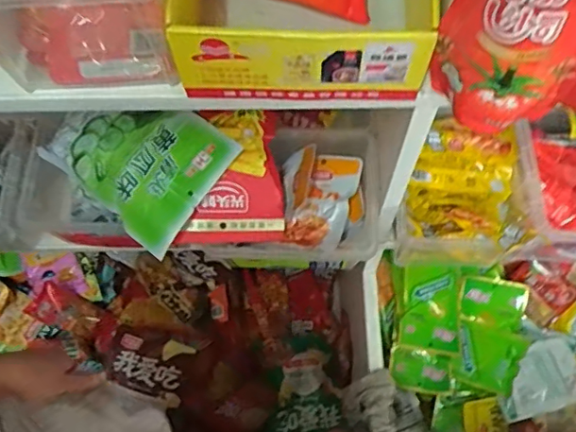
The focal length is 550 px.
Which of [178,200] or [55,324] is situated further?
[55,324]

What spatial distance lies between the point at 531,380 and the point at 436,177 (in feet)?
2.210

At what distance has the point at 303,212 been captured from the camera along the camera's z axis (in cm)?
65.9

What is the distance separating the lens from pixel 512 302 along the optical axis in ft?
3.995

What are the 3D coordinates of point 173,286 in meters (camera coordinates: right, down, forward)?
(-0.255, 0.157, 1.233)

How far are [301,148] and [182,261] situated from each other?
559 mm

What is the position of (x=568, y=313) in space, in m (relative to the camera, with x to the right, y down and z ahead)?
(0.626, 0.217, 1.230)

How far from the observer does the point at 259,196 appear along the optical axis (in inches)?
25.02

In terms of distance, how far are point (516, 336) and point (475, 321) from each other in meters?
0.087

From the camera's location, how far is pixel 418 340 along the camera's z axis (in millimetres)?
1173

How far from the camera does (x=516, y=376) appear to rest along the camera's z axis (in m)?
1.121

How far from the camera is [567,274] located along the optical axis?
127.3cm

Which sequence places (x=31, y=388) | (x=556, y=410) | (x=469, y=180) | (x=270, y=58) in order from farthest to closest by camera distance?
(x=556, y=410), (x=469, y=180), (x=31, y=388), (x=270, y=58)

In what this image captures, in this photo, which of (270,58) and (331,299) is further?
(331,299)

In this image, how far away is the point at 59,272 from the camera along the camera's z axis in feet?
4.056

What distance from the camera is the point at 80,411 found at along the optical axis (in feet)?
1.964

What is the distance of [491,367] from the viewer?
1.156 meters

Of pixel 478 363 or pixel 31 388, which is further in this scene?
pixel 478 363

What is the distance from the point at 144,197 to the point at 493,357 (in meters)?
0.879

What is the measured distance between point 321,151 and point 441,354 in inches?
26.60

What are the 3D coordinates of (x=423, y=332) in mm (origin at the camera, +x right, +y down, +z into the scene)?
(288, 247, 1177)

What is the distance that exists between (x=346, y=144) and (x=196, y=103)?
0.872 feet

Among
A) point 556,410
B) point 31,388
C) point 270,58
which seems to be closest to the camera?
point 270,58
